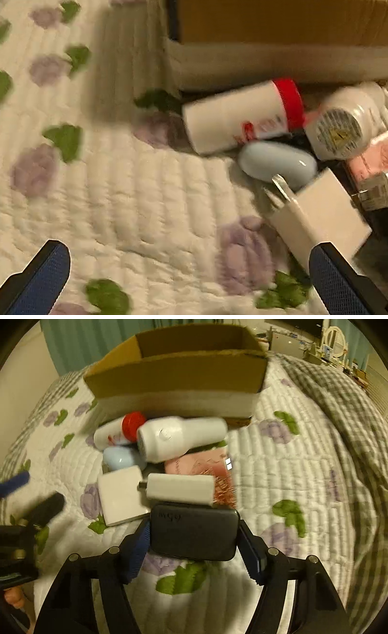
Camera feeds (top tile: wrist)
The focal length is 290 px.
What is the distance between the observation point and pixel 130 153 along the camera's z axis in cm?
19.0

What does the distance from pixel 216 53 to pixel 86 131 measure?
107 millimetres

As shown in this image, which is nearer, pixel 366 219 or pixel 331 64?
pixel 366 219

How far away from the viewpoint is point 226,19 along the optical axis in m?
0.15

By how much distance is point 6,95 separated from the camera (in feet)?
0.70

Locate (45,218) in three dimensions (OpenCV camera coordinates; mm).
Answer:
(-94, 39, 164)

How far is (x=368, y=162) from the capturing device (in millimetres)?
184

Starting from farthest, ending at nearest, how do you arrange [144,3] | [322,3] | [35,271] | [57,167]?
[144,3], [57,167], [322,3], [35,271]

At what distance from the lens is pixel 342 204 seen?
158 mm

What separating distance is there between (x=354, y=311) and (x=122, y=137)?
0.17 meters

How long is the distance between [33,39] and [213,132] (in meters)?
0.23

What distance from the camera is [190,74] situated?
0.645ft

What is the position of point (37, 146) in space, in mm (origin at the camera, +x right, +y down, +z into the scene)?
(-113, -8, 191)

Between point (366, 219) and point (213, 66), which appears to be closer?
point (366, 219)

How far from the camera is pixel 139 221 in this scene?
0.544ft

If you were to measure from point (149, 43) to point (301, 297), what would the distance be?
251 mm

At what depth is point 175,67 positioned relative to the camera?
194mm

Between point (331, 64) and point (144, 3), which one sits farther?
point (144, 3)

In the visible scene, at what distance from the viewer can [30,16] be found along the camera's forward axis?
0.903 ft

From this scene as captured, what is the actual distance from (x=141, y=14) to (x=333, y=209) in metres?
0.28

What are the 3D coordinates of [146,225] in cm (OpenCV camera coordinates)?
(-2.7, 3.9, 16.5)

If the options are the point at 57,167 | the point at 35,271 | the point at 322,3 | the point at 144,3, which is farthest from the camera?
the point at 144,3

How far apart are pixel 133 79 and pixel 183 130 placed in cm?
7.4
